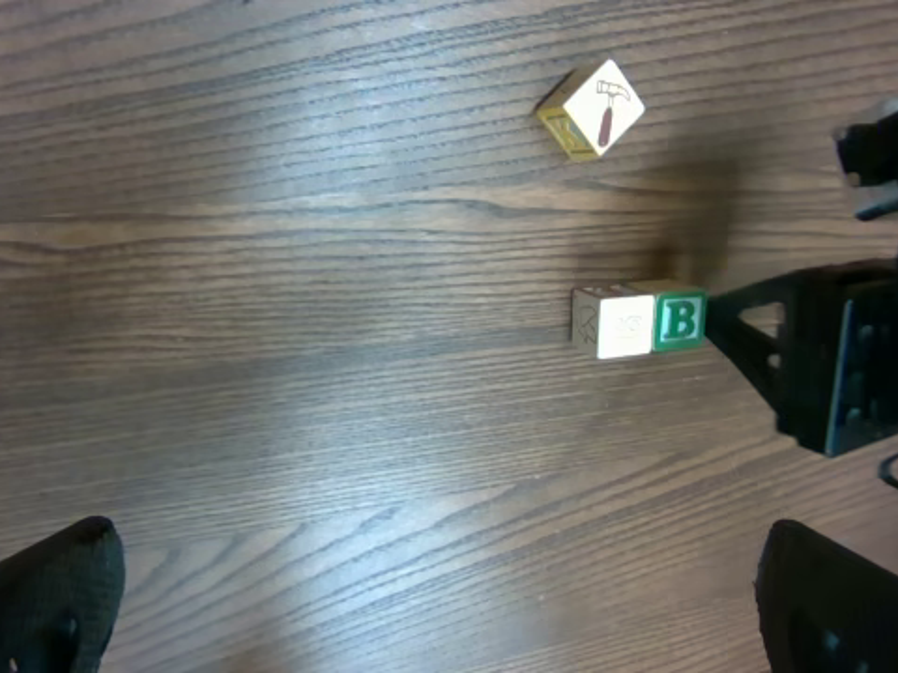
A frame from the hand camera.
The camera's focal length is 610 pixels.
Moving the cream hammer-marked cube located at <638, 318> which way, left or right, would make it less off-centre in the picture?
left
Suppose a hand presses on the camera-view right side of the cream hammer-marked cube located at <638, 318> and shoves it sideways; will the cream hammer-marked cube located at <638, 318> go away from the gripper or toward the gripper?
toward the gripper
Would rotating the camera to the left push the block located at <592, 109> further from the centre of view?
yes
